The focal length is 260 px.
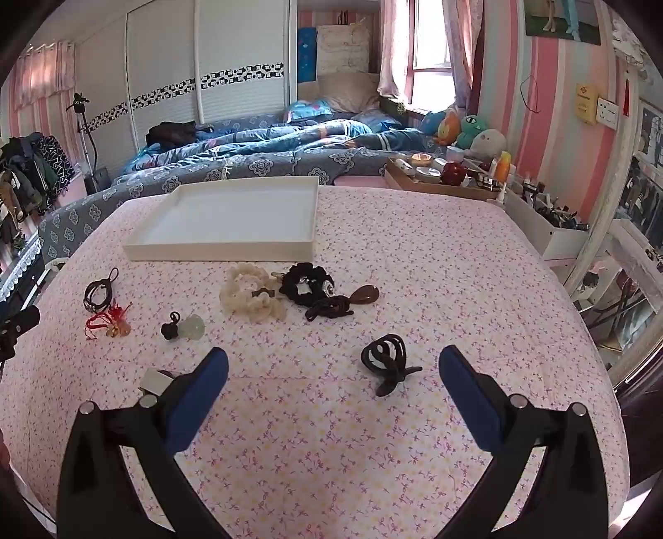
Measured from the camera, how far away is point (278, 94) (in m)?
2.123

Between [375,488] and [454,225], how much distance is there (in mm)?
441

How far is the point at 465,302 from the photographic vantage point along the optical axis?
0.299 m

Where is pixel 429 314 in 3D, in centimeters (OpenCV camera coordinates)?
(11.6, 4.9, 28.6)

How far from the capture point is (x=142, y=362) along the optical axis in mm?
215

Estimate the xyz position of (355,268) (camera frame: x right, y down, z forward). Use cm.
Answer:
(3.0, -0.5, 34.2)

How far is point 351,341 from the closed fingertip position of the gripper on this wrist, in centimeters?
13.5

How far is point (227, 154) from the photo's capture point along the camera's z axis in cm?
131.0

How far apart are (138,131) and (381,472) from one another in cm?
350.6

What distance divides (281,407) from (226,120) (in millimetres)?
2759

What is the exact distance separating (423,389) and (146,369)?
0.290m

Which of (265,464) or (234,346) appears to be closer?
(265,464)

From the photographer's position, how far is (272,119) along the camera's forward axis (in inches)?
83.08

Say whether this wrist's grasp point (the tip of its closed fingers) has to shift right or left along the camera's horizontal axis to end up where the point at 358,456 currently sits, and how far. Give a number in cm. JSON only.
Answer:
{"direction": "right", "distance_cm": 2.0}

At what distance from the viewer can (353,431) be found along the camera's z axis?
186 mm

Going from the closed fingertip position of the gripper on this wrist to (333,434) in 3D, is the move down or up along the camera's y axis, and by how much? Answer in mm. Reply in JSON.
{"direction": "down", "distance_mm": 100}

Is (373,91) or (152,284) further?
(373,91)

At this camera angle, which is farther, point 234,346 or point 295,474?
point 234,346

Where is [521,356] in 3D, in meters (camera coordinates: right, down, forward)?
(0.225, 0.100, 0.231)

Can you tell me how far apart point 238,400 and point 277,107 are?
2764 millimetres

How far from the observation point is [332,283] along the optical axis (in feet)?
1.030

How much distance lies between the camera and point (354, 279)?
0.327 m

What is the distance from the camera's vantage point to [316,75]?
84.71 inches

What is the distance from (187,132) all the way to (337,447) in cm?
259.1

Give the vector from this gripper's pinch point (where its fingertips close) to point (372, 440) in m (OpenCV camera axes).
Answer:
(0.032, 0.103, 0.049)

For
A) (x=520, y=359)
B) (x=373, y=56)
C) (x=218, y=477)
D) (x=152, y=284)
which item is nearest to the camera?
(x=218, y=477)

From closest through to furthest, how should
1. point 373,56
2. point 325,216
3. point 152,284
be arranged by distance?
point 152,284 < point 325,216 < point 373,56
